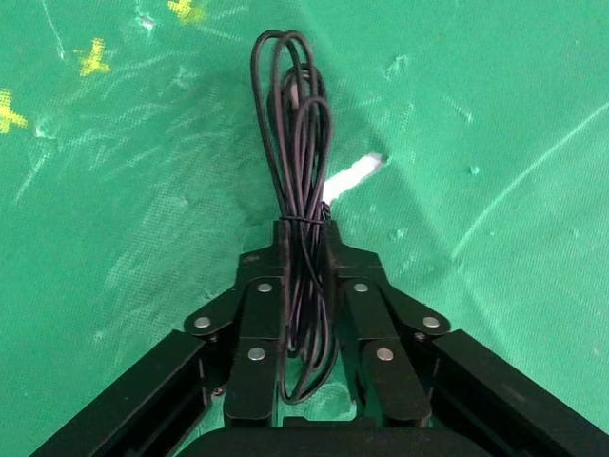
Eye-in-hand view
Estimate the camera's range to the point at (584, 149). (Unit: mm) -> 205 mm.
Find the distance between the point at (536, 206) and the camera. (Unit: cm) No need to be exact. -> 20 cm.
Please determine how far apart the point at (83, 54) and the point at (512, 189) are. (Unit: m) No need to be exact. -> 0.21 m.
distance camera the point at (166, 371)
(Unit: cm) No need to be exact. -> 8 cm.
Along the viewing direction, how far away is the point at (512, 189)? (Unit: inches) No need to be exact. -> 8 in.
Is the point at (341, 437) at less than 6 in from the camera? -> Yes.
